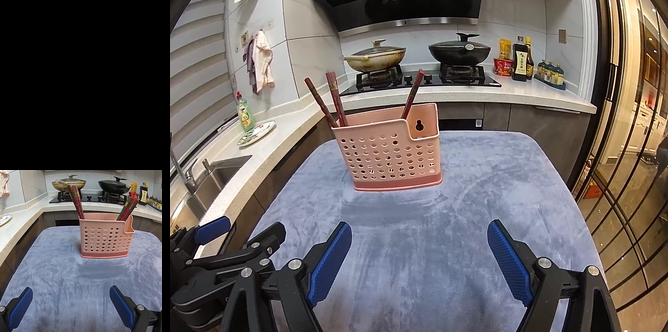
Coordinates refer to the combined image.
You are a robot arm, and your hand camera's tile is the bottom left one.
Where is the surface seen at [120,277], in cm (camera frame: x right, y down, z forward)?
(12.7, 8.2, 29.7)

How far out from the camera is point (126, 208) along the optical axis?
0.276 m

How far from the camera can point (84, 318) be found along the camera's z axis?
0.209 m

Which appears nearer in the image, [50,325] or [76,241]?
[50,325]

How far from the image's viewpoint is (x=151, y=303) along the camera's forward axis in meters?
0.218

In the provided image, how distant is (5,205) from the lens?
64.1 centimetres

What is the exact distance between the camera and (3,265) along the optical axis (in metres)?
0.320

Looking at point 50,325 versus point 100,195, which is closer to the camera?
point 50,325

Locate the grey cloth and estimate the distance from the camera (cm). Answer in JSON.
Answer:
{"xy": [70, 282], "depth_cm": 28.8}

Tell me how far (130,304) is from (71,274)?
0.251 metres

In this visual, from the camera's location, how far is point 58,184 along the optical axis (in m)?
0.720

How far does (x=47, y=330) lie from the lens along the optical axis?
0.177 metres

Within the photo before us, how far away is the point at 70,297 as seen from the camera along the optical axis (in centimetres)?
25.3

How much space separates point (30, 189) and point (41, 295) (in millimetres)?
863

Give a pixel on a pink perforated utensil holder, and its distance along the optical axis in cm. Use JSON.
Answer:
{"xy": [105, 238], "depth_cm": 31.4}

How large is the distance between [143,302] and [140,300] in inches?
0.44

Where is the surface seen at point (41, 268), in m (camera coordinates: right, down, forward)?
(-0.135, 0.059, 0.330)

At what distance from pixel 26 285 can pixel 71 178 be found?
0.914 meters

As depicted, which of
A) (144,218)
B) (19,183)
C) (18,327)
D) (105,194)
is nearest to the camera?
(18,327)
